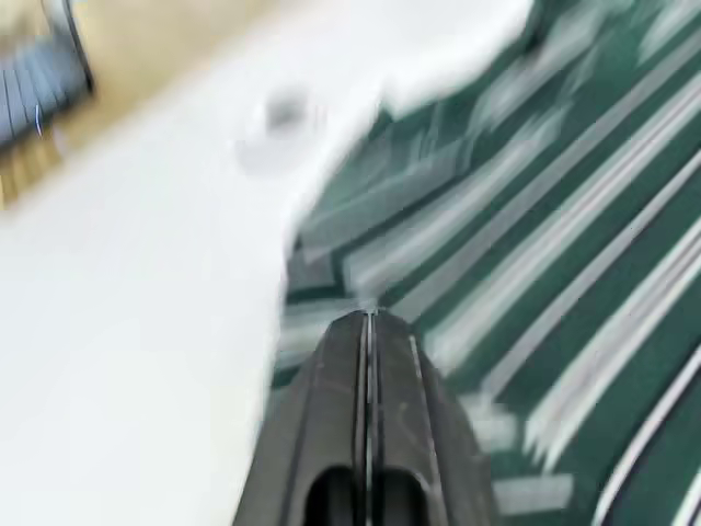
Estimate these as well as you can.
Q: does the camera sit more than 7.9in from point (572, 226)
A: no
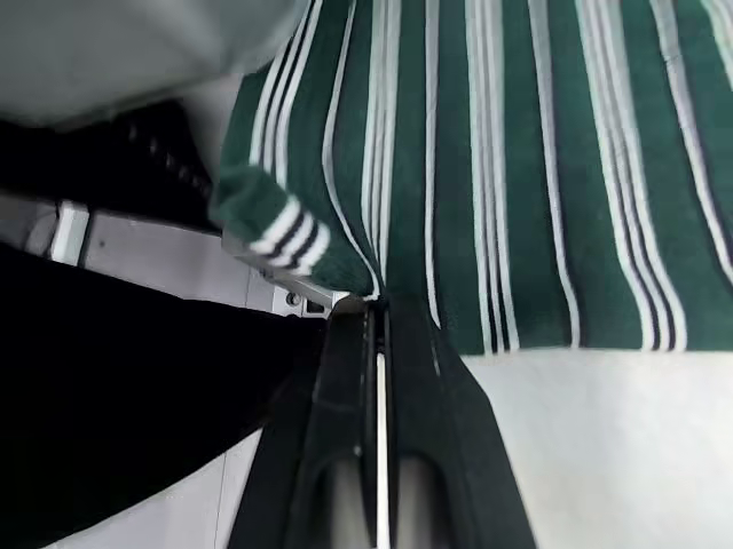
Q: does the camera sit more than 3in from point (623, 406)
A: yes
